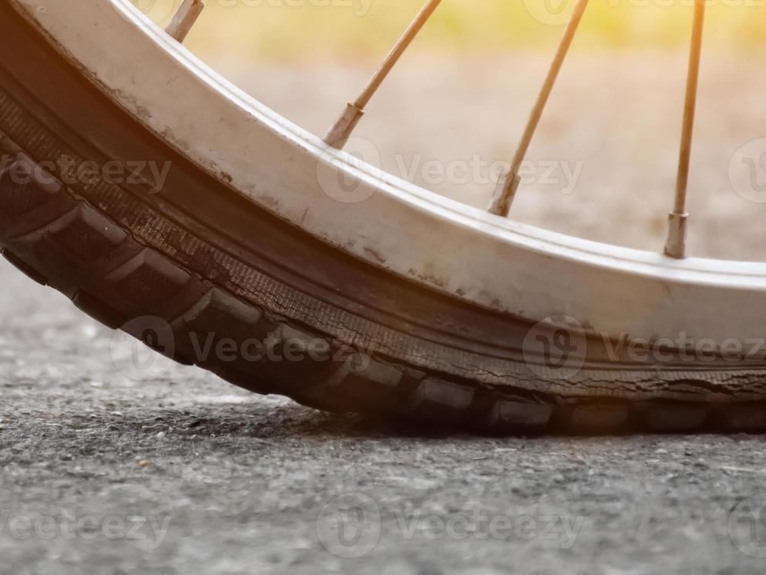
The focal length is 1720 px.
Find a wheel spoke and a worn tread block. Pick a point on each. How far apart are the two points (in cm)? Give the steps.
Wheel spoke: at (695, 60), depth: about 44.3 cm
Worn tread block: at (69, 246), depth: about 41.9 cm
Difference across the image: about 16.6 cm
Depth difference = 44.3 - 41.9 = 2.4 cm
Total distance = sqrt(difference across the image^2 + depth difference^2) = sqrt(16.6^2 + 2.4^2) = 16.8 cm
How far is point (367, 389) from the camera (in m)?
0.437
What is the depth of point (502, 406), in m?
0.440
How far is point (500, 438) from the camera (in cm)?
44.0
